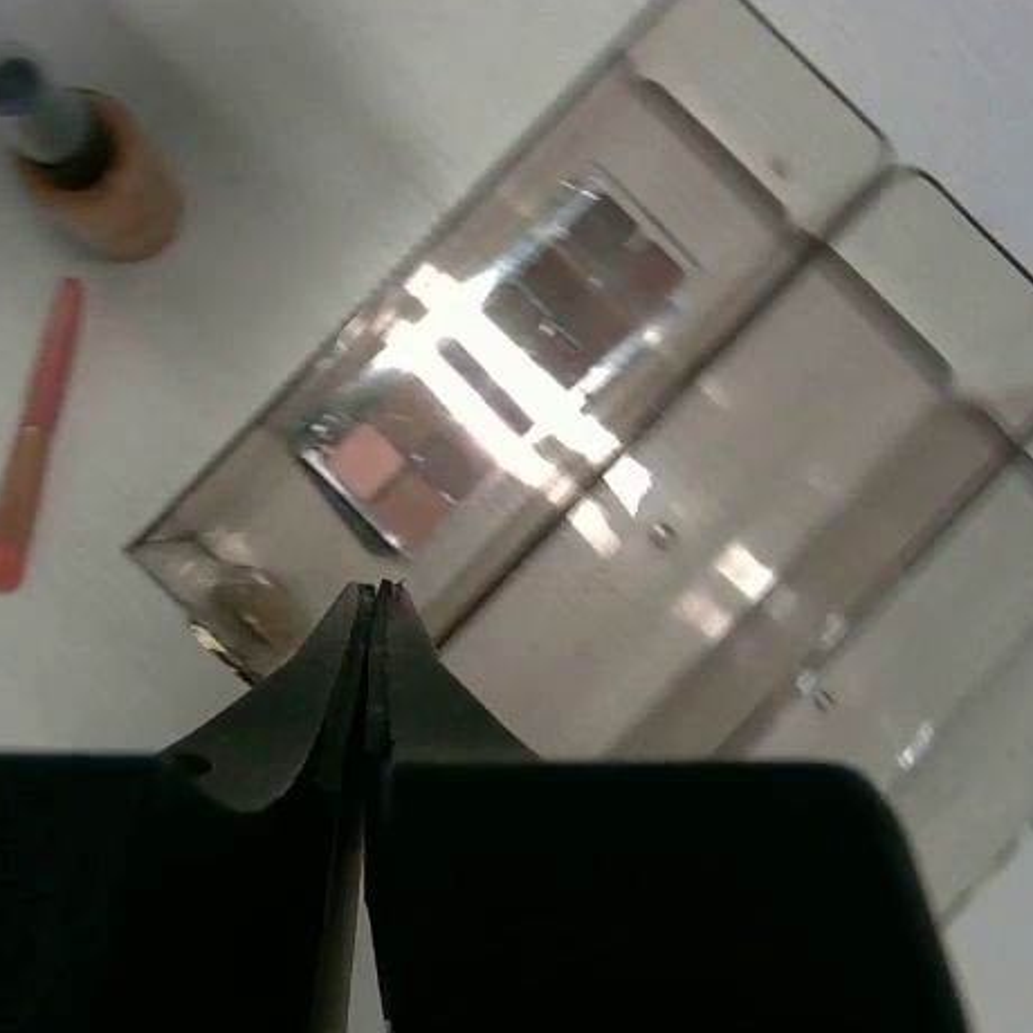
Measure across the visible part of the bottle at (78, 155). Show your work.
Physical size ~ 3.5 cm
Endpoints: (35, 199), (124, 110)
Size in the image = sqrt((124 - 35)**2 + (199 - 110)**2) = 126 px
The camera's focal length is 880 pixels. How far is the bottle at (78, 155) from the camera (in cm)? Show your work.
Distance from the camera = focal length * physical size / size in the image = 880 * 3.5 / 126 = 24.4 cm
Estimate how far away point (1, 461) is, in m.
0.30
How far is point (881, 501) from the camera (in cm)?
30.3
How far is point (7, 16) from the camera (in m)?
0.29
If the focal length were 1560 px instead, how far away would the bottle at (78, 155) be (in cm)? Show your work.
Distance from the camera = focal length * physical size / size in the image = 1560 * 3.5 / 126 = 43.3 cm
